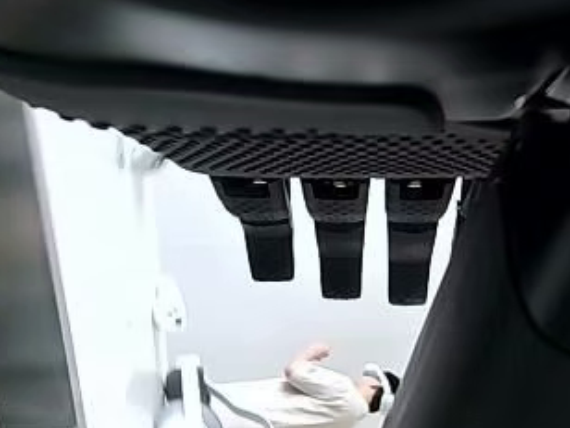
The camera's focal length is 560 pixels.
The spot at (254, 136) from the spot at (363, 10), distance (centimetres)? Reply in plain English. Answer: As the crow flies, the spot at (254, 136) to the spot at (363, 10) is 3.3 centimetres.
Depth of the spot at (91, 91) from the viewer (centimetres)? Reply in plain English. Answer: The spot at (91, 91) lies at roughly 6.8 centimetres from the camera.
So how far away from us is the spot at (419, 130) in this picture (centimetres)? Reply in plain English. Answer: Looking through the camera, the spot at (419, 130) is about 7.4 centimetres away.
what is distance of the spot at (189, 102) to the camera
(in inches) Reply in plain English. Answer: Seen from the camera, the spot at (189, 102) lies at a depth of 2.8 inches.
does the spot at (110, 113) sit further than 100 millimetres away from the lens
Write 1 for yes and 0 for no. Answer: 0
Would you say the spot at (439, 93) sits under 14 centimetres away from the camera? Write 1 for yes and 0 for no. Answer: 1
